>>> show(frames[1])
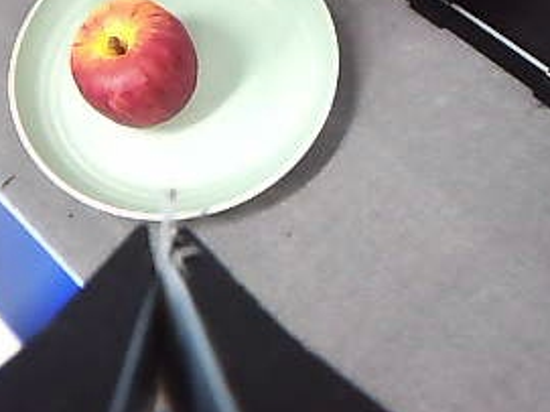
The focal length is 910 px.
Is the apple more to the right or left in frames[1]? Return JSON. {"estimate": "left"}
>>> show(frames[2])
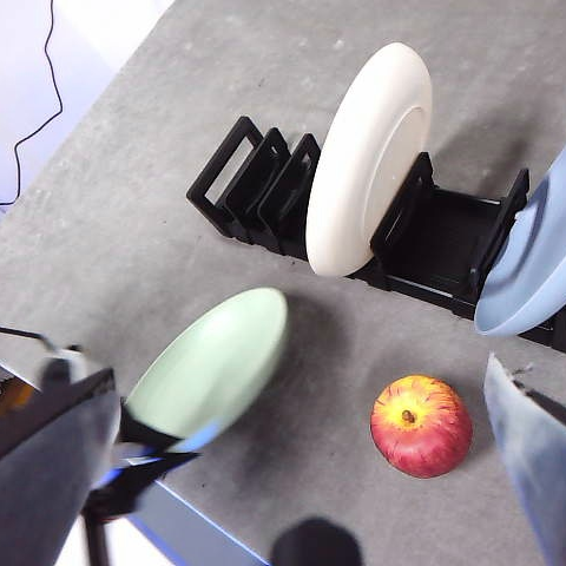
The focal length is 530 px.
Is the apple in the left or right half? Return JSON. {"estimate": "right"}
